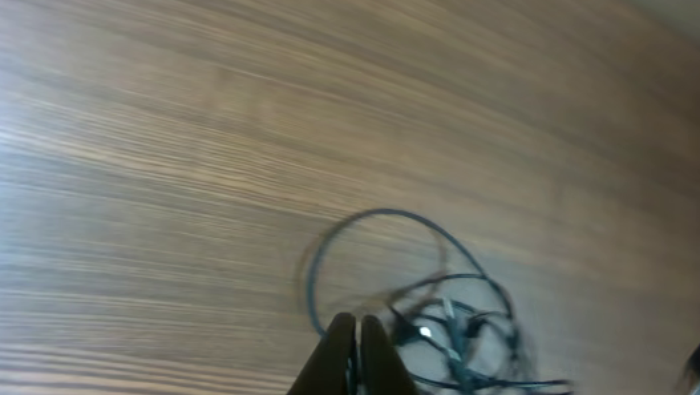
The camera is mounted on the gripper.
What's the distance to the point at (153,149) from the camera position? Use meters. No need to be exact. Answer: 0.32m
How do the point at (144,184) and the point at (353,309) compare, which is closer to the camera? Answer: the point at (144,184)
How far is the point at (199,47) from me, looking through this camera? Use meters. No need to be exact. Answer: 0.34m
